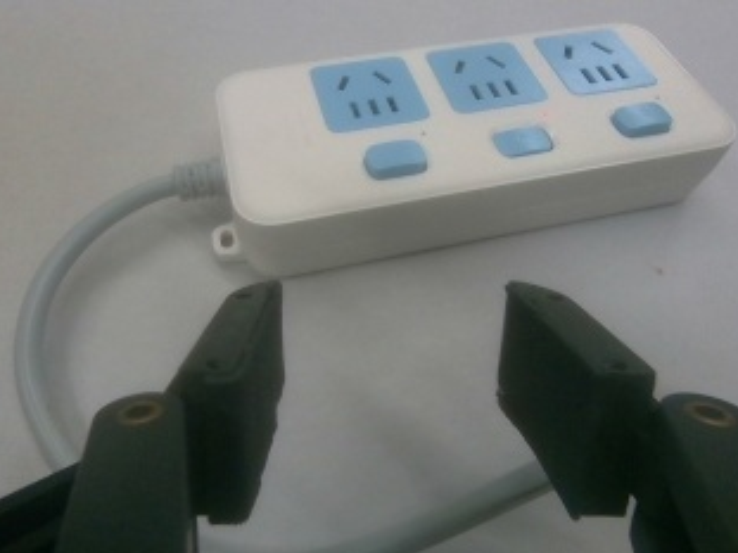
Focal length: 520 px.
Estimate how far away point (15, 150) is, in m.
0.196
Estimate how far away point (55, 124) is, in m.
0.203
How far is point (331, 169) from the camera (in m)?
0.155
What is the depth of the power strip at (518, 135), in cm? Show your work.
Real size ~ 16.5 cm
Opposite edges: (227, 179), (718, 106)
Apparent size = sqrt((718 - 227)**2 + (179 - 106)**2) = 496 px
Depth = focal length * real size / apparent size = 520 * 16.5 / 496 = 17.3 cm
